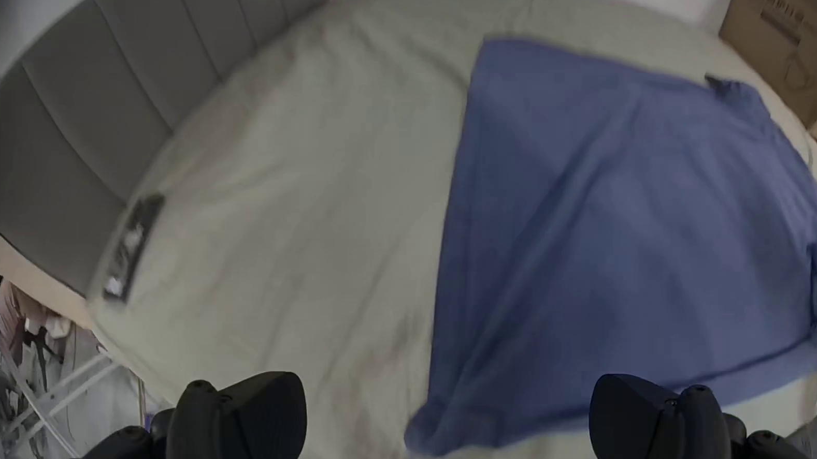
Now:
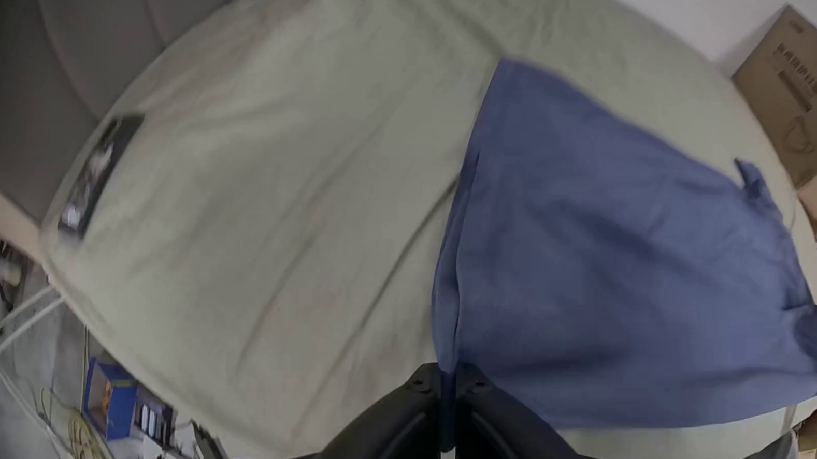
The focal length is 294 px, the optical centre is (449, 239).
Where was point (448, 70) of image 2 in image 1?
[411, 106]
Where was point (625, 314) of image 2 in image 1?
[606, 302]
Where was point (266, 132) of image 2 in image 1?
[264, 195]
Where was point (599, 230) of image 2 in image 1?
[569, 223]
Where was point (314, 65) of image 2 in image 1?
[298, 129]
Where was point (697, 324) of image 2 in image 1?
[701, 298]
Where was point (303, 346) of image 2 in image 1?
[302, 363]
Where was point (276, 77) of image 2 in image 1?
[268, 145]
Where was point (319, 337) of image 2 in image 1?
[314, 354]
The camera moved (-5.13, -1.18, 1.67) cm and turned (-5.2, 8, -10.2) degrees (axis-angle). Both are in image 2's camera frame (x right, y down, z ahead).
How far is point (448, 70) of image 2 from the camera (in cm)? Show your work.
In image 1: (411, 106)
Lens distortion: too large to triangulate
Depth by eye ≈ 26.2 cm
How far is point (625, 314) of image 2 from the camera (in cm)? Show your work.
In image 1: (606, 302)
Lens distortion: too large to triangulate
Depth by eye ≈ 18.3 cm
